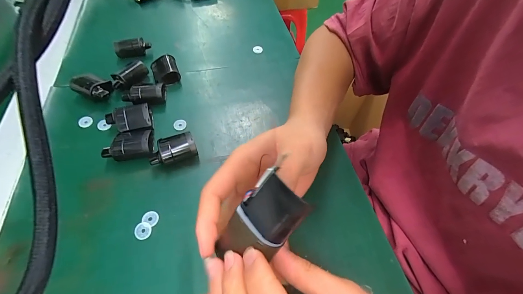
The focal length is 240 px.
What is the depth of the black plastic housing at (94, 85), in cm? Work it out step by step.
Edges: (71, 78), (111, 92)
Physical span ≈ 6.1 cm
Span in pixels = √((111 − 71)² + (92 − 78)²) = 42 px
Depth = focal length × physical span / span in pixels = 240 × 6.1 / 42 = 34.9 cm
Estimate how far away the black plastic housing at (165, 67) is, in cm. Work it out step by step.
Edges: (161, 55), (171, 84)
Physical span ≈ 4.7 cm
Span in pixels = √((171 − 161)² + (84 − 55)²) = 31 px
Depth = focal length × physical span / span in pixels = 240 × 4.7 / 31 = 36.4 cm
